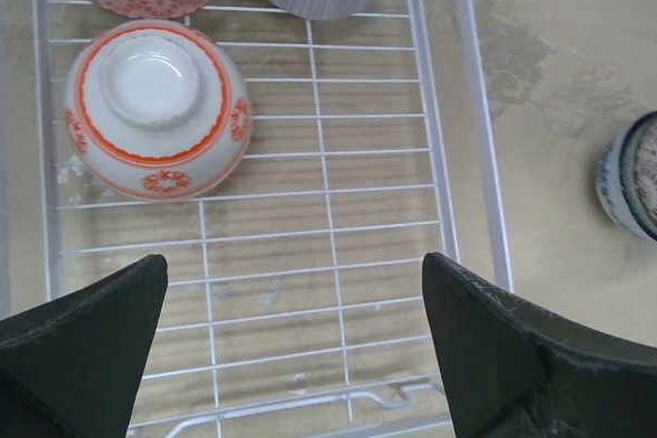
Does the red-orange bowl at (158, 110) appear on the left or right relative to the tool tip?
Left.
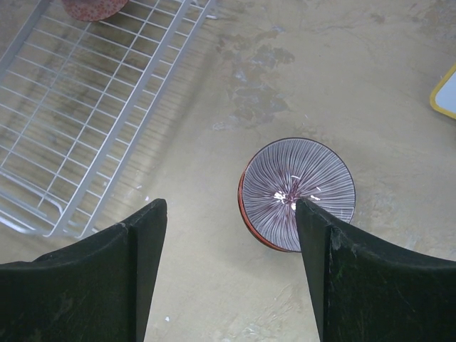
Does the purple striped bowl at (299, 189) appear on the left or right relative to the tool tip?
Right.
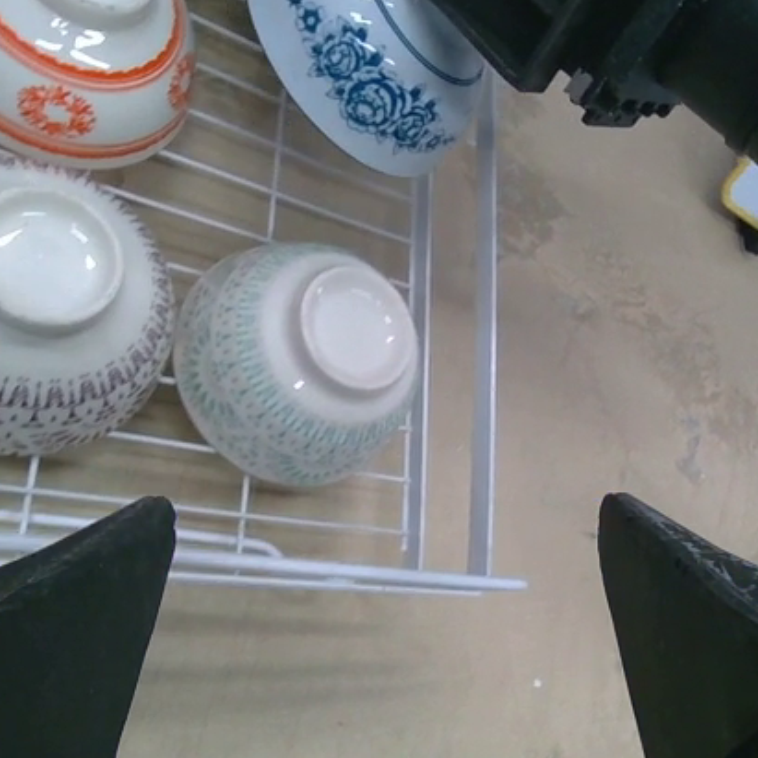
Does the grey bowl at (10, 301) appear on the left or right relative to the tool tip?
Left.
